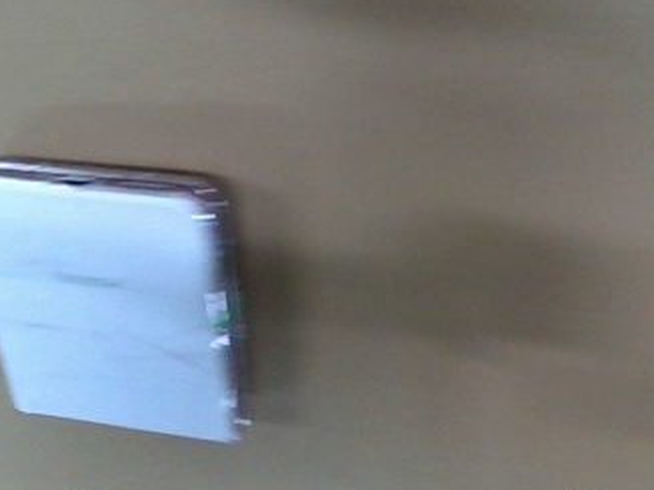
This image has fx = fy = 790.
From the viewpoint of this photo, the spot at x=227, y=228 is 21.7 cm away.
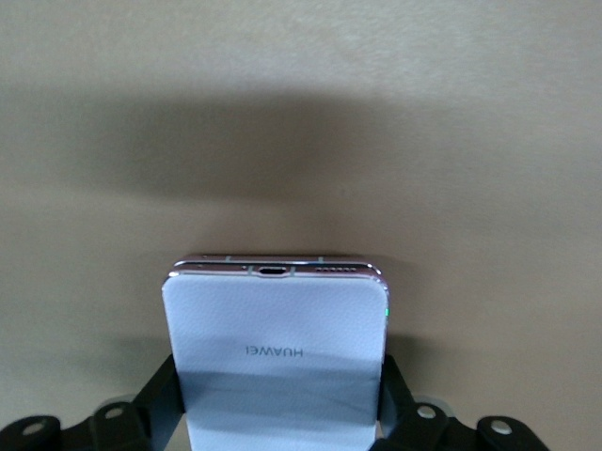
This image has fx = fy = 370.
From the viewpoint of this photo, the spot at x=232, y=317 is 11.9 cm away.
